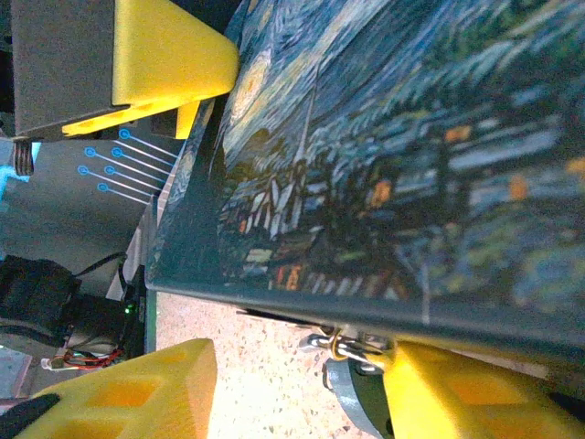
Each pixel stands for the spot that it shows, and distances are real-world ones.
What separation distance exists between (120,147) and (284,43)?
0.636 metres

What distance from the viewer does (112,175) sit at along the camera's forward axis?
2.127ft

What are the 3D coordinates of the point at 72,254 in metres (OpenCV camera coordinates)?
(-0.430, 0.061, 0.689)

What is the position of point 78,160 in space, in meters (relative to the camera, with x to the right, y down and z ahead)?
(-0.376, -0.109, 0.618)

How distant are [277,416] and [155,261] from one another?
0.091 m

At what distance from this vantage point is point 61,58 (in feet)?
0.329

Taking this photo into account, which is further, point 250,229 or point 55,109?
point 55,109

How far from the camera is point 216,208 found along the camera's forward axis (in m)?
0.086

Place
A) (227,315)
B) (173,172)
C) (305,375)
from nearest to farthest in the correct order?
(305,375) → (227,315) → (173,172)

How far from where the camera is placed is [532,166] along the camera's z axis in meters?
0.027

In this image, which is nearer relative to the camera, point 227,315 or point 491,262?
point 491,262

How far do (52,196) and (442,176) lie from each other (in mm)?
744

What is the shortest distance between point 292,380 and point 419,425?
98mm

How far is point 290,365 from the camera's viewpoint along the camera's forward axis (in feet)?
0.538

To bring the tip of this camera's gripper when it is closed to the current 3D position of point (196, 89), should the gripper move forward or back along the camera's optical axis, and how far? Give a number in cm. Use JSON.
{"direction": "forward", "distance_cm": 1.8}

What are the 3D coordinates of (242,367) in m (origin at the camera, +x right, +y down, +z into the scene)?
(-0.028, 0.080, 0.198)

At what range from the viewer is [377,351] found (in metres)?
0.082

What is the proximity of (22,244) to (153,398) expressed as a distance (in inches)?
29.59

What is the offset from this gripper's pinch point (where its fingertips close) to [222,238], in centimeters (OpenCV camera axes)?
(-1.7, -3.1, -1.6)

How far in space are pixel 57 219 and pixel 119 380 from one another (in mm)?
704

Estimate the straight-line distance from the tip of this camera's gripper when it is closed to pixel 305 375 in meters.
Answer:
0.067

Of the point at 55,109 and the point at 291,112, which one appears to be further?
the point at 55,109

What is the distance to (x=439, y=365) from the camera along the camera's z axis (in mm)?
73

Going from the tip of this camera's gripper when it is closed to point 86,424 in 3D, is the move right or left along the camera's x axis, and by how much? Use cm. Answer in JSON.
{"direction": "left", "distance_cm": 3.6}

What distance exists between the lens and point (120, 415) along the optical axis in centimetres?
5.9

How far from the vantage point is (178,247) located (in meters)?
0.104

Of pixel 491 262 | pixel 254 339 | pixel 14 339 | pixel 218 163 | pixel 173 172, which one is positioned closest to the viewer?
pixel 491 262
